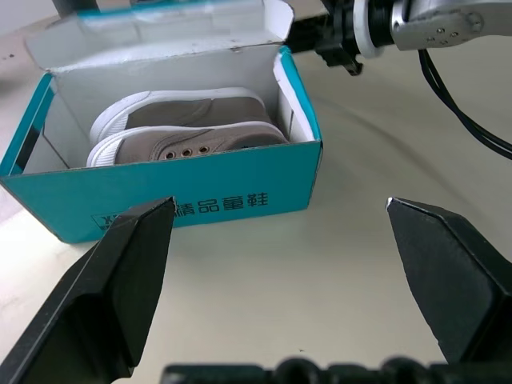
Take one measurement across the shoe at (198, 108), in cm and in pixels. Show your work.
True size ≈ 13.2 cm
Opposite edges: (94, 122), (261, 100)
Size in the image = √((261 - 94)² + (122 - 100)²) = 168 px
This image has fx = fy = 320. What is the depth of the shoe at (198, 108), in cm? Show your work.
Distance = focal length · true size / size in the image = 320 · 13.2 / 168 = 25.1 cm
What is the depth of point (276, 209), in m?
0.230
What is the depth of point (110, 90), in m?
0.265
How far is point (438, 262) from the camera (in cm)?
7.6
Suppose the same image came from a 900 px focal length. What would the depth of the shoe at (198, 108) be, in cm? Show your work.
Distance = focal length · true size / size in the image = 900 · 13.2 / 168 = 70.7 cm
